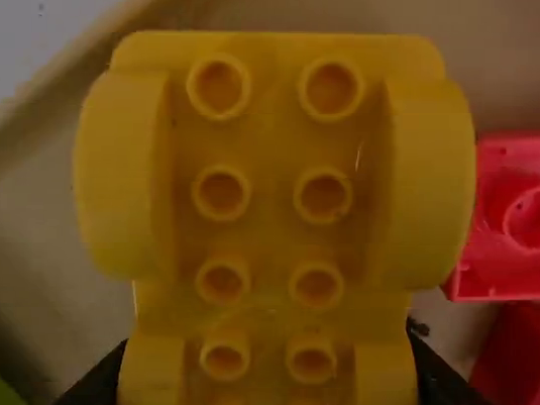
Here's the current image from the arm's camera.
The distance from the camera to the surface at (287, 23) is 0.08 m.
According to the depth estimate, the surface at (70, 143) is 0.08 m from the camera.
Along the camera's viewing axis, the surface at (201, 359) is 0.07 m out.
